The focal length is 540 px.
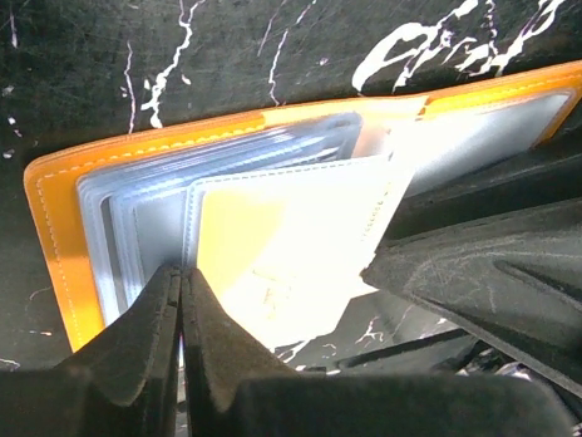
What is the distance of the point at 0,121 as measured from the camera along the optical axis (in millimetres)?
100

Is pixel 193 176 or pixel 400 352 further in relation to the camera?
pixel 400 352

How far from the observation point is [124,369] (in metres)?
0.07

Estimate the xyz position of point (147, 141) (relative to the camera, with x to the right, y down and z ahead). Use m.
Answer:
(-0.033, -0.018, 0.120)

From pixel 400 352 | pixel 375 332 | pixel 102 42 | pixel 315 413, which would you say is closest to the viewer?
pixel 315 413

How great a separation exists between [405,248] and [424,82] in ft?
0.16

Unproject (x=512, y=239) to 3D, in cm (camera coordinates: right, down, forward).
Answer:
(5.9, 0.6, 16.1)

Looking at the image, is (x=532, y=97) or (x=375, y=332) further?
(x=375, y=332)

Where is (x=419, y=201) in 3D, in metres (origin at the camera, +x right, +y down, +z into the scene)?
(0.039, -0.005, 0.181)

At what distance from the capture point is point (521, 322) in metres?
0.18

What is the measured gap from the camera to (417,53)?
0.457 ft

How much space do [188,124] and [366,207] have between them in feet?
0.21

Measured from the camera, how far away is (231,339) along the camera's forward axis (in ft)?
0.30

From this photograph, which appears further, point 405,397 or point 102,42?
point 102,42

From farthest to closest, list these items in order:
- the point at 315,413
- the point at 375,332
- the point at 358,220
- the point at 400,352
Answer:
the point at 400,352 → the point at 375,332 → the point at 358,220 → the point at 315,413

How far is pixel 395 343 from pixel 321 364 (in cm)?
5.0

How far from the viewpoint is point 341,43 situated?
0.13m

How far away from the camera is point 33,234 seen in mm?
129

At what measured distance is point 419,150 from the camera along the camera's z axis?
6.39 inches

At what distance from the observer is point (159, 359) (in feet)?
0.27

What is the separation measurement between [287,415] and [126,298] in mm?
131

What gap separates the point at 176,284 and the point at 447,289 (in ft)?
0.29
